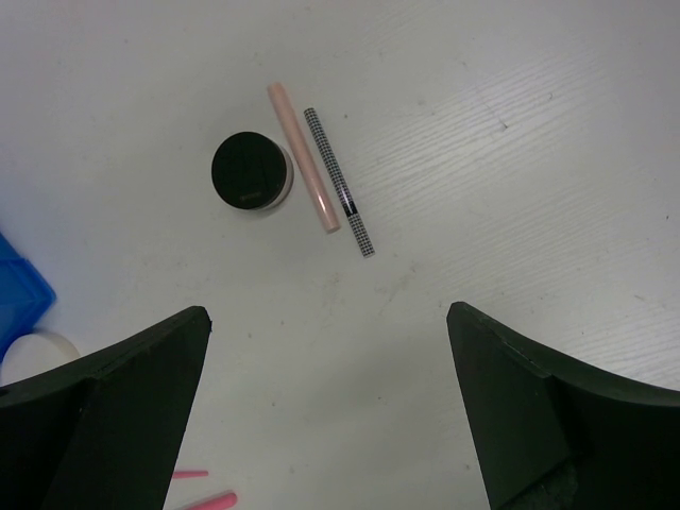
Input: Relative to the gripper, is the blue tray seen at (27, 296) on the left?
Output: Yes
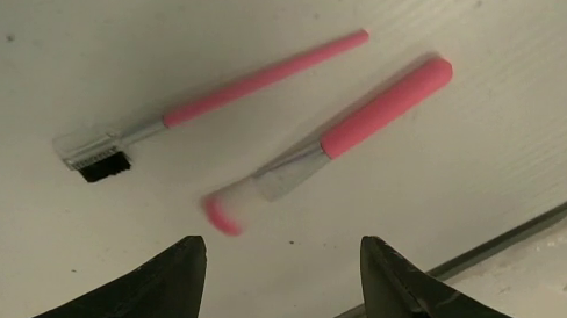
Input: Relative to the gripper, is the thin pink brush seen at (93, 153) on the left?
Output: Yes
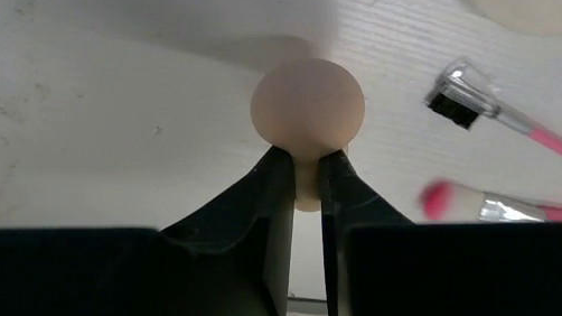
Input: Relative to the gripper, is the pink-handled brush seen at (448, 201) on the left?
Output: No
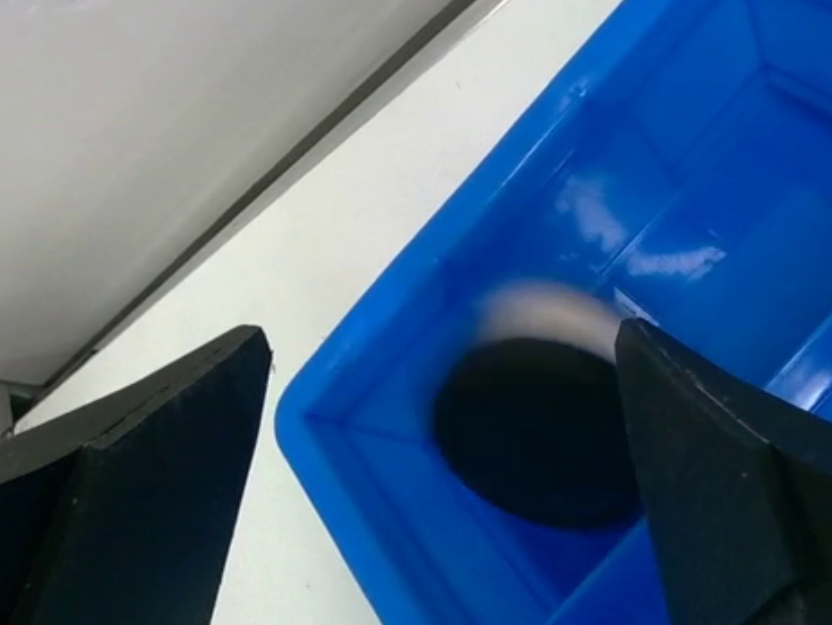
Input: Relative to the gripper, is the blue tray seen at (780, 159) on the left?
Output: No
